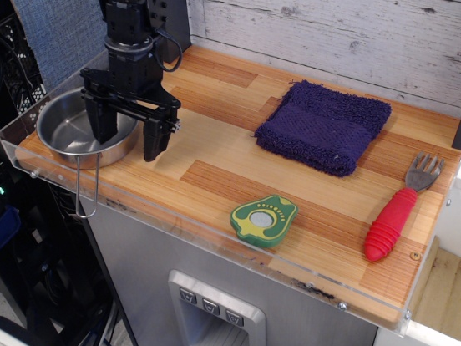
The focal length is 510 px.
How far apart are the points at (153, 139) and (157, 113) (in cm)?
2.4
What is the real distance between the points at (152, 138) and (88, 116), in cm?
6.9
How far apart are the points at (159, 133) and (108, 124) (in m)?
0.070
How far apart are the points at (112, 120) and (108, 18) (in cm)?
11.6
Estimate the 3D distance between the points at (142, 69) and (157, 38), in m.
0.031
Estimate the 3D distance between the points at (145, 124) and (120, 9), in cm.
10.0
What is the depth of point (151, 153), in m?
0.466
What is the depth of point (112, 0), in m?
0.402
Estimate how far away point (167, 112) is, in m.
0.454
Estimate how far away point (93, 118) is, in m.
0.472
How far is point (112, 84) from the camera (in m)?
0.446
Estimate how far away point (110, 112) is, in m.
0.488
